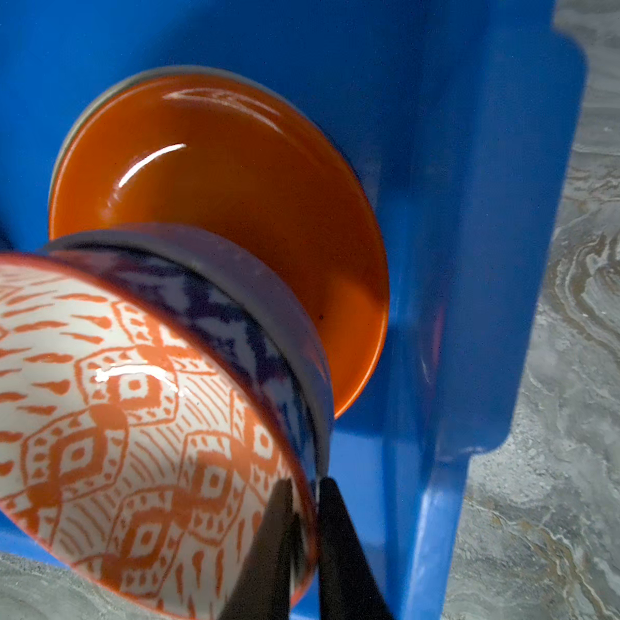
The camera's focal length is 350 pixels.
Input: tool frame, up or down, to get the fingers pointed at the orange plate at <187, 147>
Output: up
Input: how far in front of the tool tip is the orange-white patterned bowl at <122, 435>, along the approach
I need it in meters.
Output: 0.036
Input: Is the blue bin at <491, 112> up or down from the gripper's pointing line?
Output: up
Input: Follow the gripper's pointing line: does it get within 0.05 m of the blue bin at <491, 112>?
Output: No.
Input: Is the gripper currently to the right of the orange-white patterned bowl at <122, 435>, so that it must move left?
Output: Yes.
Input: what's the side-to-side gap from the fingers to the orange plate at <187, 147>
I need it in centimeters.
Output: left: 4.3
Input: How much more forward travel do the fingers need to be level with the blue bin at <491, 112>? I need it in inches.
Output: 0.7
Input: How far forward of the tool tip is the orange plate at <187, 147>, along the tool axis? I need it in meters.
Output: 0.082
